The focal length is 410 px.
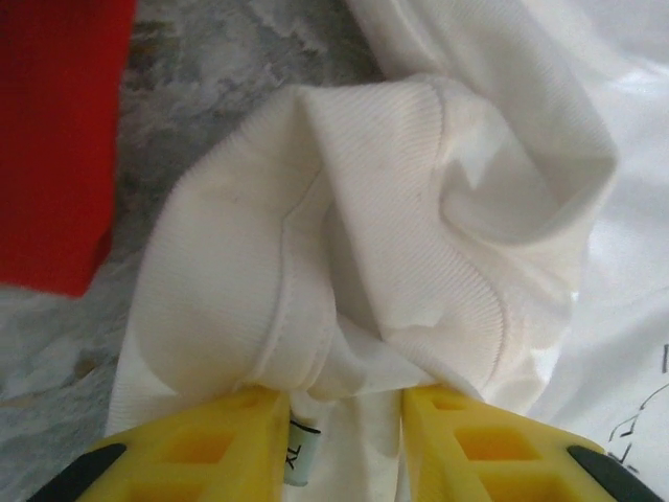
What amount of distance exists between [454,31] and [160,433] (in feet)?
0.312

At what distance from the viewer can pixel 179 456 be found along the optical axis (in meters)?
0.066

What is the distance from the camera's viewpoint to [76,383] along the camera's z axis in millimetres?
81

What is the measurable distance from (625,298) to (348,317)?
0.115 meters

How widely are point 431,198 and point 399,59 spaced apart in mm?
33

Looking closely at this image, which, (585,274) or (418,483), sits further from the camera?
(585,274)

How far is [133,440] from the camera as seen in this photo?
0.214 feet

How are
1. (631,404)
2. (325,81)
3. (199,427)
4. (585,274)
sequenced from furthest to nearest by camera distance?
(631,404) → (585,274) → (325,81) → (199,427)

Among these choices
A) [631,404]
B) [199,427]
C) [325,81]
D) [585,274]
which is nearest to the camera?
[199,427]

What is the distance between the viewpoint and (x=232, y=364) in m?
0.075

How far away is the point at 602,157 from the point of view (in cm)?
8.9

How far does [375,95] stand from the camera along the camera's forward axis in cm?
7.1

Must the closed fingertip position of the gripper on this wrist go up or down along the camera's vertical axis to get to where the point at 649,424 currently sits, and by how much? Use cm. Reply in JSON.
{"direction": "down", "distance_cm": 3.3}

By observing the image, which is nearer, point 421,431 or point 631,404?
point 421,431

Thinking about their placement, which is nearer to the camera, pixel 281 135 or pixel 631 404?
pixel 281 135

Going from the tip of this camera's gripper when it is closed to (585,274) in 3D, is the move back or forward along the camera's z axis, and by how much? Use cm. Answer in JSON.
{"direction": "forward", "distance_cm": 3.9}

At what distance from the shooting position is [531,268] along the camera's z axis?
0.089 meters

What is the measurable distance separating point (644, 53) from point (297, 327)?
135mm

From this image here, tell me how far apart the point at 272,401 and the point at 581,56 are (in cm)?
12.4

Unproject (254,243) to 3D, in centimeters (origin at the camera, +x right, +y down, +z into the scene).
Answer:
(-1.5, -0.2, 7.4)

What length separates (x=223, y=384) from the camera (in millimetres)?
78

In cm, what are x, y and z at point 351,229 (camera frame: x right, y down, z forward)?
(0.2, -0.4, 7.5)

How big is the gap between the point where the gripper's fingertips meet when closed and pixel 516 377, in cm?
4.1

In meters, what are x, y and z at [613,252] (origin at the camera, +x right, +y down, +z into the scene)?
(0.092, 0.000, 0.136)

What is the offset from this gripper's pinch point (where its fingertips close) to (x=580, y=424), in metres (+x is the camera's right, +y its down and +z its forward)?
(0.083, 0.025, 0.049)

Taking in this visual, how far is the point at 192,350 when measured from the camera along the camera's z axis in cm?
7.3
